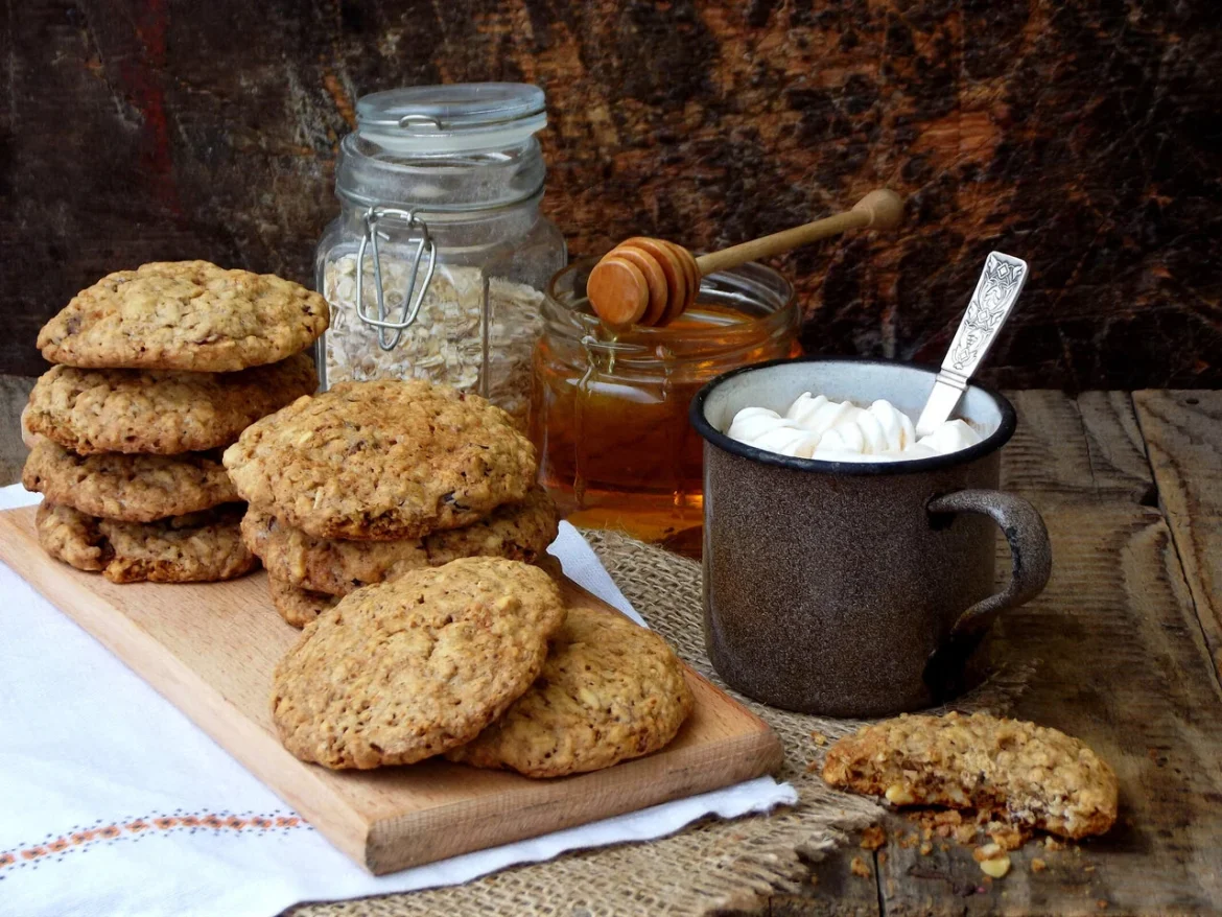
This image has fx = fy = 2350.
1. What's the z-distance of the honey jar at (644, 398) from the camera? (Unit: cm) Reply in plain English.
From the viewpoint of this photo, the honey jar at (644, 398) is 88.4 centimetres away.
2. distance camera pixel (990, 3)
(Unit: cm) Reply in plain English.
From the viewpoint of this photo, pixel (990, 3) is 99.5 centimetres away.
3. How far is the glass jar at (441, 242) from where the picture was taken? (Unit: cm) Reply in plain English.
In camera coordinates, the glass jar at (441, 242) has a depth of 91.8 centimetres.
